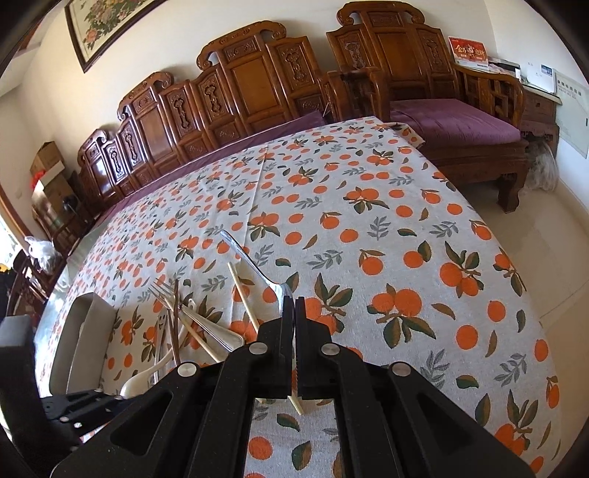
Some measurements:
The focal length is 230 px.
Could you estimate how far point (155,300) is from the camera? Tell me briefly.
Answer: The depth of point (155,300) is 11.0 in.
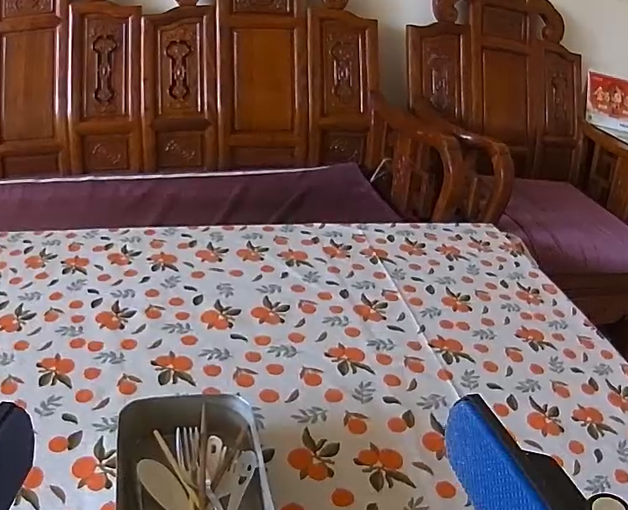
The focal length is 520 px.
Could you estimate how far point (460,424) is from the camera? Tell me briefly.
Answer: The depth of point (460,424) is 4.5 in.
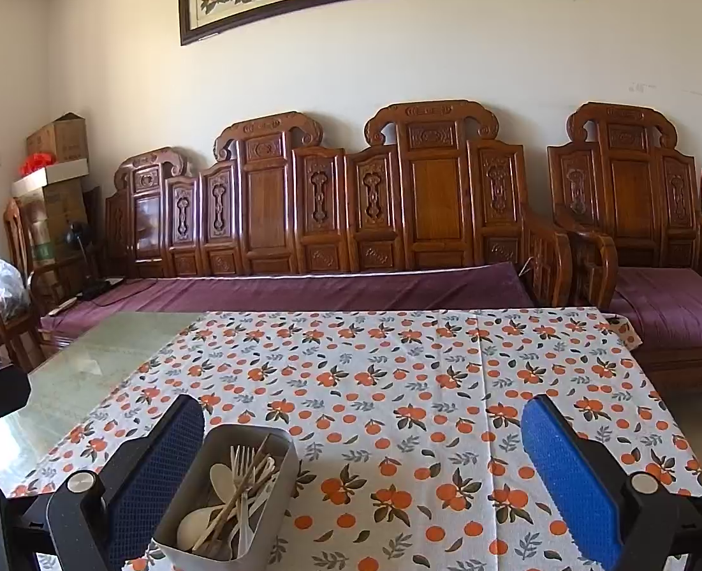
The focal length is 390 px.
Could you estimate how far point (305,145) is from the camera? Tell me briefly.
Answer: The depth of point (305,145) is 61.4 in.
